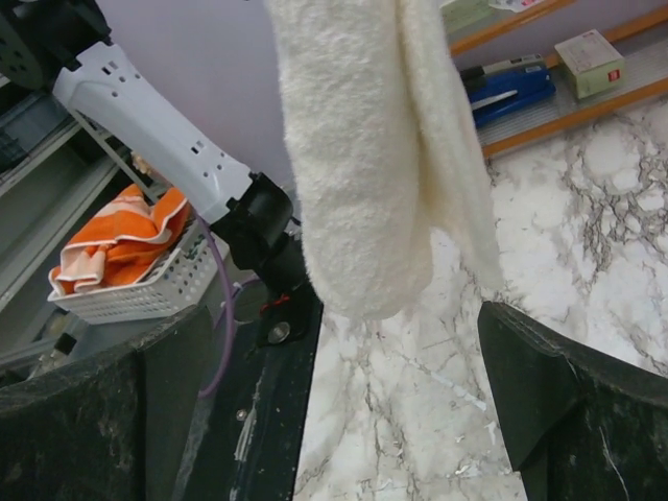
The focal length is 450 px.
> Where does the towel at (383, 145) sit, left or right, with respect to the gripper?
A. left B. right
B
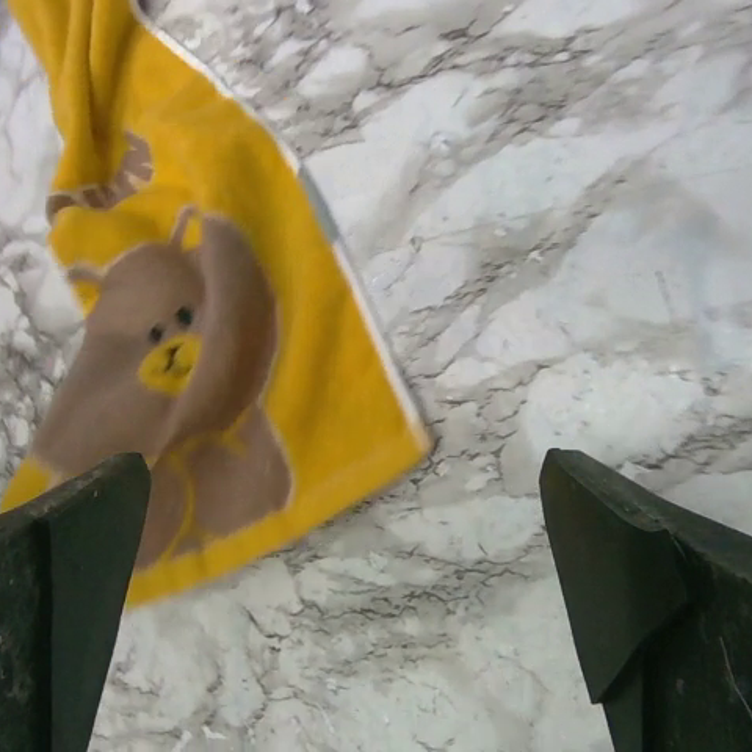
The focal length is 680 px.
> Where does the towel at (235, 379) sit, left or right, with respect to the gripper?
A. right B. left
B
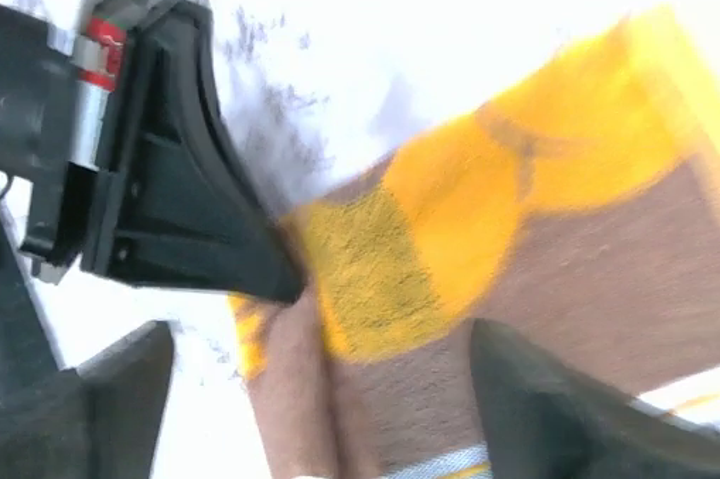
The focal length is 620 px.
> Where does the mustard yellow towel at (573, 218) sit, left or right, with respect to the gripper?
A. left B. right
B
